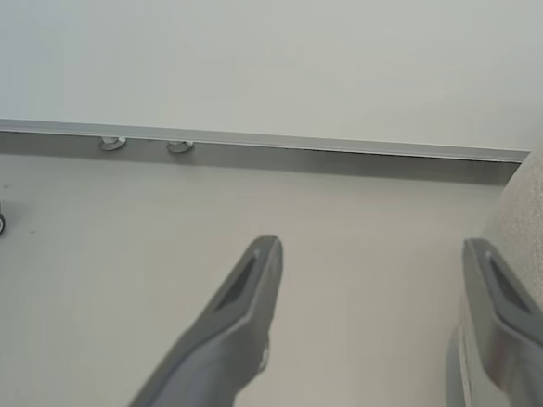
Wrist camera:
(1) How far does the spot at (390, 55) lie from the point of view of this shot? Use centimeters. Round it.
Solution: The spot at (390, 55) sits about 49 cm away.
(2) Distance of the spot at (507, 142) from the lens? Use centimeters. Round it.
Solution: I'd say 54 cm.
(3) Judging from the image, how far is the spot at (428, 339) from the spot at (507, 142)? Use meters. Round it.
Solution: Somewhere around 0.27 m.
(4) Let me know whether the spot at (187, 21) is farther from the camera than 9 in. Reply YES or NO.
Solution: YES
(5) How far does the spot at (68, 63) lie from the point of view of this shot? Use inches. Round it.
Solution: Maybe 23 in.
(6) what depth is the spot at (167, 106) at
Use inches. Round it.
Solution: 24 in, roughly.
